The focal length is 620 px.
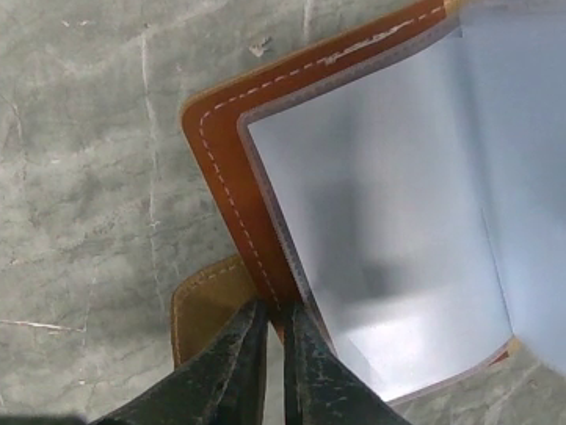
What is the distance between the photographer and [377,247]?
0.463 feet

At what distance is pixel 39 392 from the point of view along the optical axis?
151 millimetres

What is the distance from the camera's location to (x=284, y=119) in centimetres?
12.5

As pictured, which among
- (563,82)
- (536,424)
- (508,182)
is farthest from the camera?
(536,424)

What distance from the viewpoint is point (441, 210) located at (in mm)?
142

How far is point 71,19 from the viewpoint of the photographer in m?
0.117

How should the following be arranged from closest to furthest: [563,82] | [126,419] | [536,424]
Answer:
1. [126,419]
2. [563,82]
3. [536,424]

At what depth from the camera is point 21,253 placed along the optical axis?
0.134 m

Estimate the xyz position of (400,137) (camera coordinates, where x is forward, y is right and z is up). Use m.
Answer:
(0.132, 0.025, 0.016)

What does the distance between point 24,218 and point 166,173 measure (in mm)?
32

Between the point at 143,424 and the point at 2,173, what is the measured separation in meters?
0.074

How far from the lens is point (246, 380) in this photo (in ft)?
0.329

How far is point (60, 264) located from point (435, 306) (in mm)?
90

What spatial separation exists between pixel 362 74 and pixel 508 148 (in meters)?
0.037

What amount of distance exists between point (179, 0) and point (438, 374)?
0.113m

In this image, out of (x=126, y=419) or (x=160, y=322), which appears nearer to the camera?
(x=126, y=419)

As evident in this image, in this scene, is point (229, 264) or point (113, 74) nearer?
point (113, 74)

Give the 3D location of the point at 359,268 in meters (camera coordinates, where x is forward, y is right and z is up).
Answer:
(0.143, 0.018, -0.013)

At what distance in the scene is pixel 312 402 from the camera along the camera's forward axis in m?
0.085

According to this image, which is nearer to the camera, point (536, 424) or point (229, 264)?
point (229, 264)

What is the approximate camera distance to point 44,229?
13.3cm

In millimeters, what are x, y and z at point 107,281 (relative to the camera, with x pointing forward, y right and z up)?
(142, -40, -16)

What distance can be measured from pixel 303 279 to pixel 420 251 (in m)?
0.029
